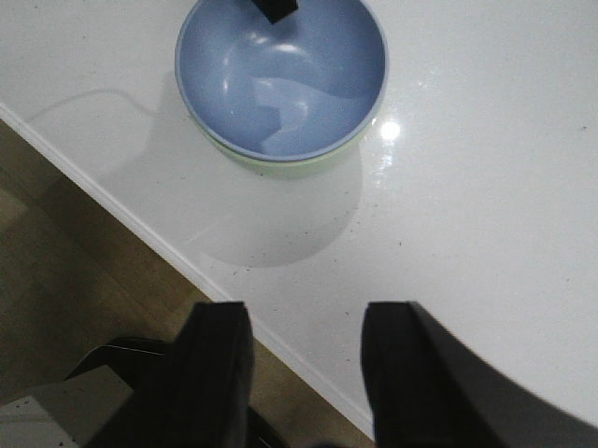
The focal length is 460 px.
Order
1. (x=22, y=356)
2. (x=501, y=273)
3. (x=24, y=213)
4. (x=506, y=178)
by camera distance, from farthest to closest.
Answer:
1. (x=24, y=213)
2. (x=22, y=356)
3. (x=506, y=178)
4. (x=501, y=273)

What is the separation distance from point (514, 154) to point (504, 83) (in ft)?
0.213

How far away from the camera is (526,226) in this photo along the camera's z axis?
0.325 meters

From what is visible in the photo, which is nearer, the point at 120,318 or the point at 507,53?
the point at 507,53

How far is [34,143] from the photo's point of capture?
0.364 m

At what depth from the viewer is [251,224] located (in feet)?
1.091

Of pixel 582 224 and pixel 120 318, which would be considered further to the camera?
pixel 120 318

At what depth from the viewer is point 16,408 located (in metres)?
0.612

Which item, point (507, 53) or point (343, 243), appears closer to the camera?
point (343, 243)

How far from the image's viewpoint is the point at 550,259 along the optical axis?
0.315 metres

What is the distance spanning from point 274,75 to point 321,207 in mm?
112

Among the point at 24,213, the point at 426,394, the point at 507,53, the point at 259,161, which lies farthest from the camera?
the point at 24,213

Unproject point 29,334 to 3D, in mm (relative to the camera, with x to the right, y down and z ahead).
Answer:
(-587, 268, 1023)

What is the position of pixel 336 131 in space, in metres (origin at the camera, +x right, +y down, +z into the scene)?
(0.029, -0.059, 0.328)

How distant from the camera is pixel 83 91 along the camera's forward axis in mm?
381

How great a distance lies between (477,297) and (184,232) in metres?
0.207

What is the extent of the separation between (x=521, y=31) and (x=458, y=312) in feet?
0.818

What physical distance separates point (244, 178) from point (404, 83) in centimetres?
15.2

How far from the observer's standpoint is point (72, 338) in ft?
3.334

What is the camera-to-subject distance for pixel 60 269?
42.36 inches

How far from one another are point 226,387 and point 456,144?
0.313 meters

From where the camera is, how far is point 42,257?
108.9 cm

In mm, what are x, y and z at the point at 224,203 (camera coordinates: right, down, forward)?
(-53, -7, 339)
